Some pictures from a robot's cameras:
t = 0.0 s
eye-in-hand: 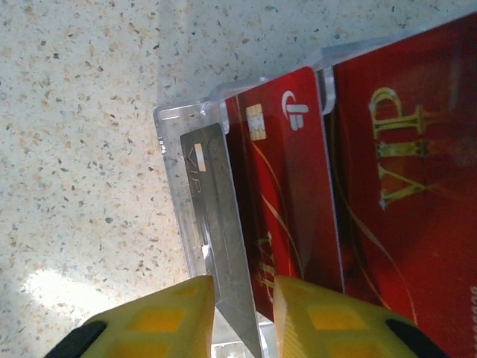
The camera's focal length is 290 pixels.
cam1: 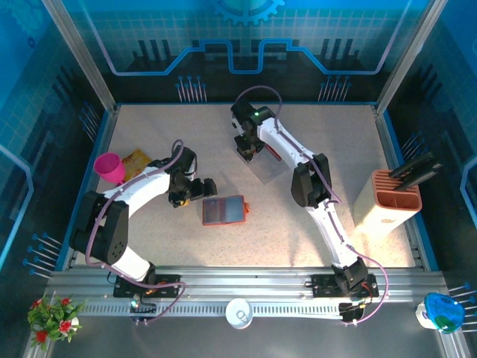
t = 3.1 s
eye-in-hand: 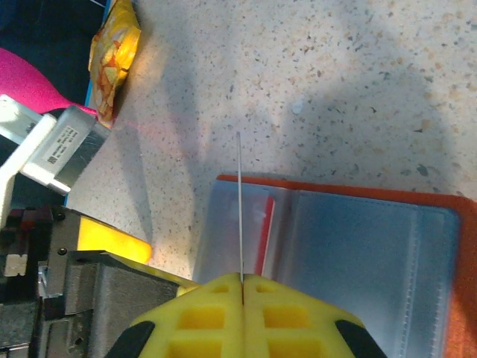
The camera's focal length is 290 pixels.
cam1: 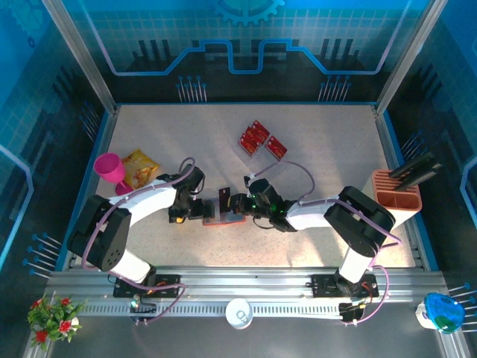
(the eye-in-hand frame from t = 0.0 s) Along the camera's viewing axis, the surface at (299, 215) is 85mm out.
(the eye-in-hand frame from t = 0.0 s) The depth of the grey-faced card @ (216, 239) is 115mm.
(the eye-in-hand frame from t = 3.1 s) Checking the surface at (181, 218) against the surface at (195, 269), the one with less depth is the surface at (195, 269).
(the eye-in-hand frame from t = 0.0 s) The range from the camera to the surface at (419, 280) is 70mm.
